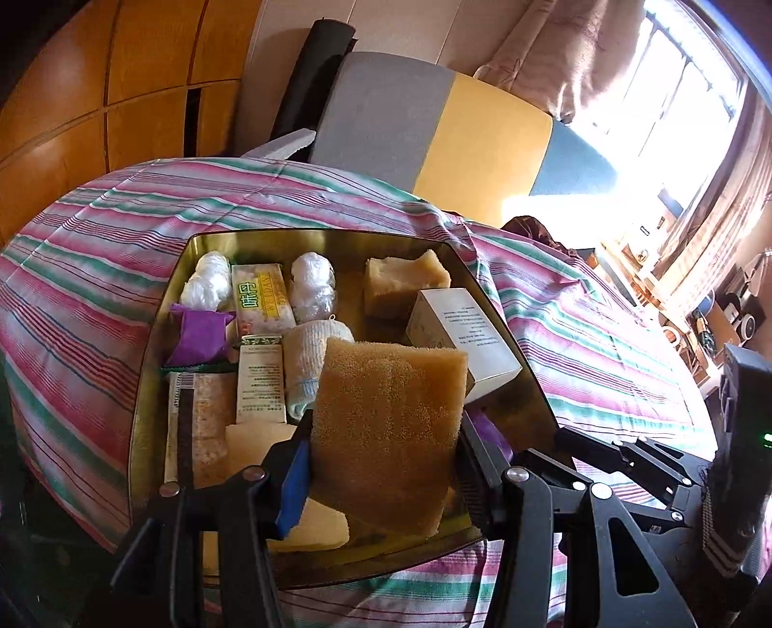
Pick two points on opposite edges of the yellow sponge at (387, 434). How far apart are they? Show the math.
Actual size ≈ 5.2 cm
Edges: (313, 421), (455, 446)
Apparent size = √((455 - 313)² + (446 - 421)²) = 144 px
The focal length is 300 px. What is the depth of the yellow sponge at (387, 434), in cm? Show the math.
Depth = focal length × actual size / apparent size = 300 × 5.2 / 144 = 10.8 cm
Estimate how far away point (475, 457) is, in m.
0.086
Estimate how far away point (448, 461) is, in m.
0.097
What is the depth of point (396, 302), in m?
0.266
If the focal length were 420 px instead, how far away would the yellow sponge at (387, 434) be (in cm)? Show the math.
Depth = focal length × actual size / apparent size = 420 × 5.2 / 144 = 15.2 cm
